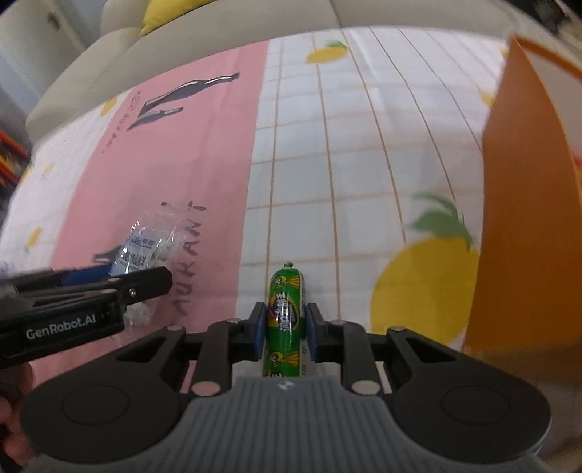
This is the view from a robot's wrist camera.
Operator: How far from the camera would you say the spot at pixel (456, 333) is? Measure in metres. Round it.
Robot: The depth is 0.14 metres.
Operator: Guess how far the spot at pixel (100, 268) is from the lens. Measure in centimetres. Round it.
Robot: Maybe 17 centimetres.
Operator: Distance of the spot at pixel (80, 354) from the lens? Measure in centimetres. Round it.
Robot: Looks like 19 centimetres.
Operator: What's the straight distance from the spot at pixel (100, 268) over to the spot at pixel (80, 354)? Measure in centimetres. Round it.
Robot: Looks like 11 centimetres.
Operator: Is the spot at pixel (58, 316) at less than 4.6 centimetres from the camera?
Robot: no
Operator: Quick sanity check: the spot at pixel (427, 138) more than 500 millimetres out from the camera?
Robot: no
